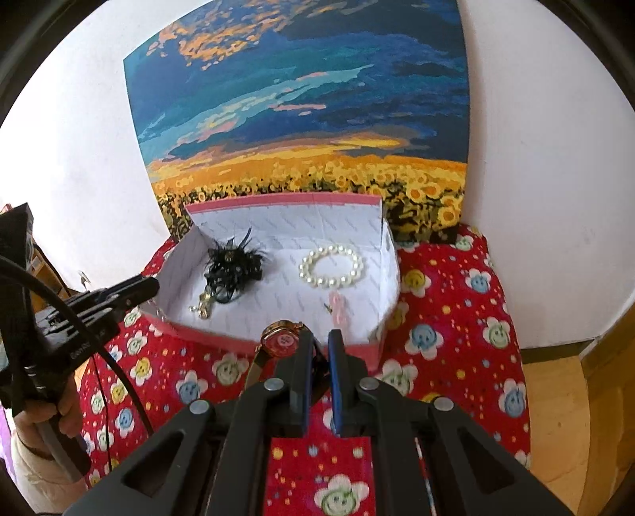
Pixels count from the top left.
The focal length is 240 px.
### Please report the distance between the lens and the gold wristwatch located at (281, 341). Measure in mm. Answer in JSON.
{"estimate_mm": 130}

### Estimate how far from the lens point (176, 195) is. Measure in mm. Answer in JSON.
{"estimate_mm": 346}

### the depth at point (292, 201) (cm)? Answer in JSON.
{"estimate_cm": 27.5}

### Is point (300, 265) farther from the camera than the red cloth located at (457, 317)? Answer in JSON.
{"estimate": true}

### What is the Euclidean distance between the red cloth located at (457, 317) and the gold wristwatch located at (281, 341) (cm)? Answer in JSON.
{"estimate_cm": 19.0}

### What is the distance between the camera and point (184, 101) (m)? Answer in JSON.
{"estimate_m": 0.239}

